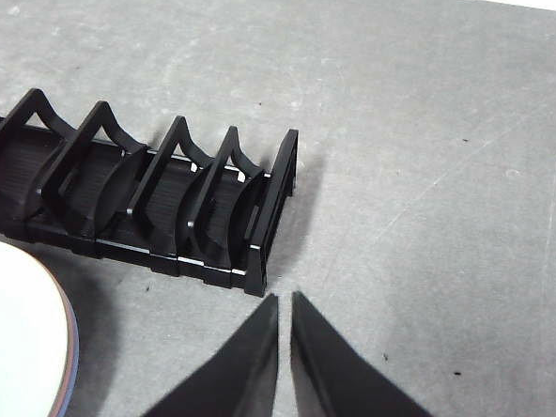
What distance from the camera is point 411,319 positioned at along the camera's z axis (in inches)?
13.27

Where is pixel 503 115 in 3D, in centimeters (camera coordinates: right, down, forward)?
(25.2, -10.5, 47.2)

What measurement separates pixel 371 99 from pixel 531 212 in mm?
204

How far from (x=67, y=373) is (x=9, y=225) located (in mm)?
139

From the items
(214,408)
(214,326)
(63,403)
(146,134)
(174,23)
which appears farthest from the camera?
(174,23)

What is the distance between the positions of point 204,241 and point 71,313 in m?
0.103

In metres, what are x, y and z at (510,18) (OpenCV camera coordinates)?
(0.322, -0.264, 0.583)

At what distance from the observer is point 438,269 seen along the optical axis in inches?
14.28

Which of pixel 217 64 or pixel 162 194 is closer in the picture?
pixel 162 194

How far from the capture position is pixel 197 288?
1.149 feet

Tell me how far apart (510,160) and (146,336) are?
386 millimetres

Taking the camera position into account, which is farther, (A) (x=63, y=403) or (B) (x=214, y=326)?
(B) (x=214, y=326)

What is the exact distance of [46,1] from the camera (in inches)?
23.02

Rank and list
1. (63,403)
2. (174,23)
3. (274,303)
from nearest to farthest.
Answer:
(274,303) < (63,403) < (174,23)

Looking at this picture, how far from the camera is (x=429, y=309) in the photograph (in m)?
0.343

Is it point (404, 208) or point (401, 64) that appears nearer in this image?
point (404, 208)

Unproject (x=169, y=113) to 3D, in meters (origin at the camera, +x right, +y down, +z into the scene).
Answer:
(-0.119, -0.105, 0.466)

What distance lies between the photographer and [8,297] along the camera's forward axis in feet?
1.102

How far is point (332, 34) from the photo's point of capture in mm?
554

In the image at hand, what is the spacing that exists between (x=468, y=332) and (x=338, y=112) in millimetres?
262

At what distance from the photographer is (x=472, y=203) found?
403mm

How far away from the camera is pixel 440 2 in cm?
60.2

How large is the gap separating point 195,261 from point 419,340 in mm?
185
